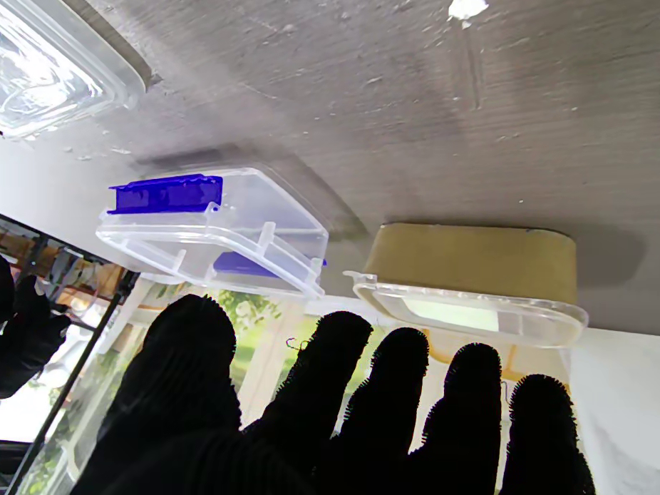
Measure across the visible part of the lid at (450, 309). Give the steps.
Physical size ~ 16.0 cm
Opposite edges: (359, 296), (582, 329)
Size in the image = sqrt((582 - 359)**2 + (329 - 296)**2) = 225 px
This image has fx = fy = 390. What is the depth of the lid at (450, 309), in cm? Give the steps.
Depth = focal length * physical size / size in the image = 390 * 16.0 / 225 = 27.7 cm
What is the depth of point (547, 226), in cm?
25.9
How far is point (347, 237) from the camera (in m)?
0.38
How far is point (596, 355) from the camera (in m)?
0.40
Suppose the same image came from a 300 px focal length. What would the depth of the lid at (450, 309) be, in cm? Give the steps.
Depth = focal length * physical size / size in the image = 300 * 16.0 / 225 = 21.3 cm
